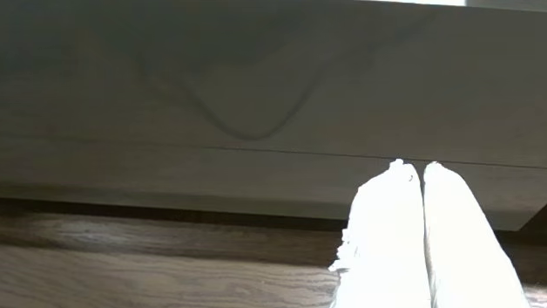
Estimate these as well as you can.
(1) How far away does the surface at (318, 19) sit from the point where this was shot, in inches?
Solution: Roughly 14in
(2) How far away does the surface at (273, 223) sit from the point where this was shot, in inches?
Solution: Roughly 35in
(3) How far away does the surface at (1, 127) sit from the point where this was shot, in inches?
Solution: Roughly 23in
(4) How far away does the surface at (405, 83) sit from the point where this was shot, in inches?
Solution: Roughly 16in
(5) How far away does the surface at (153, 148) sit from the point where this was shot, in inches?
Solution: Roughly 24in
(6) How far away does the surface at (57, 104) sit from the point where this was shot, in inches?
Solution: Roughly 21in
